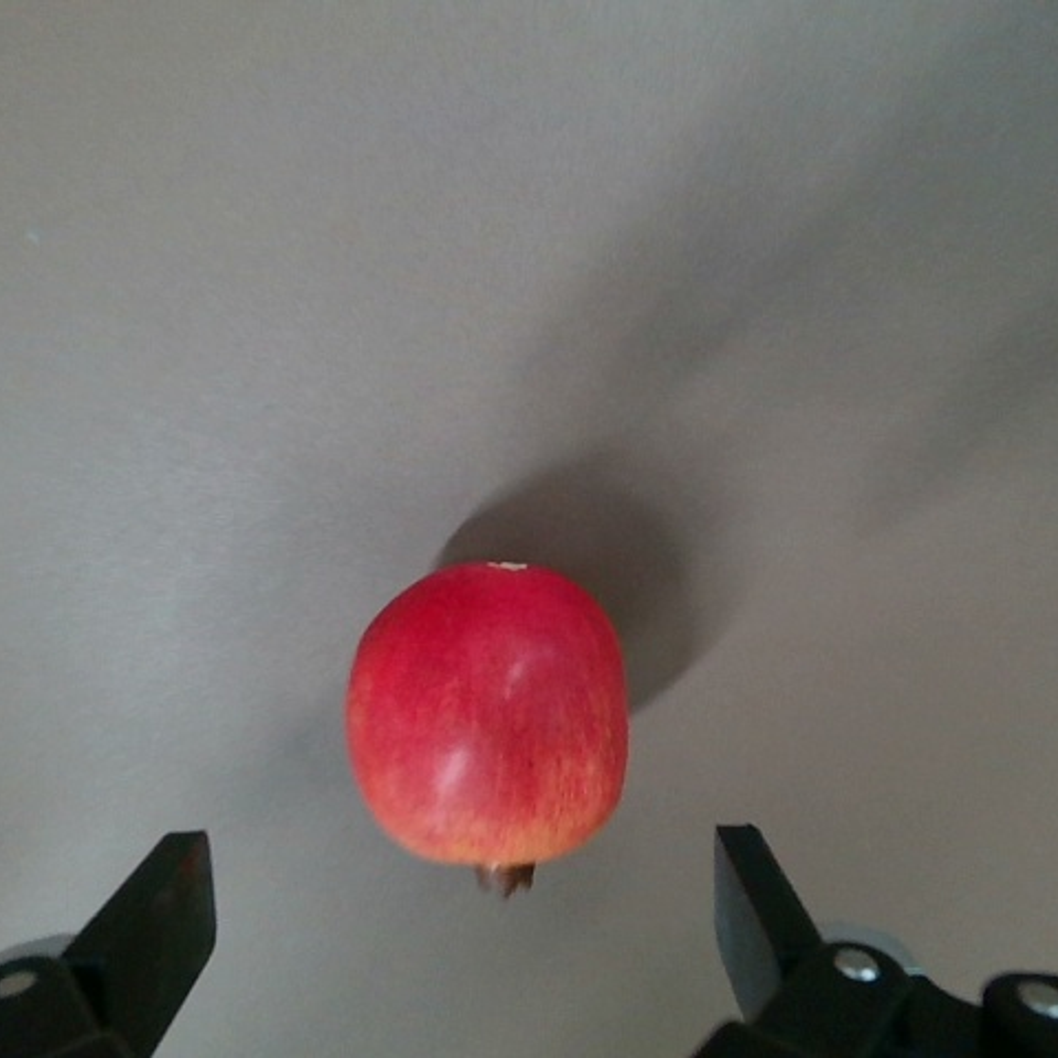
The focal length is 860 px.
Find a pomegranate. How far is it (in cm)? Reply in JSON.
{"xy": [488, 699], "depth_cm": 19.1}
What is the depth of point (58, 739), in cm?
28.4
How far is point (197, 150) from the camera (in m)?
0.218
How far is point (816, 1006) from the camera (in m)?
0.097
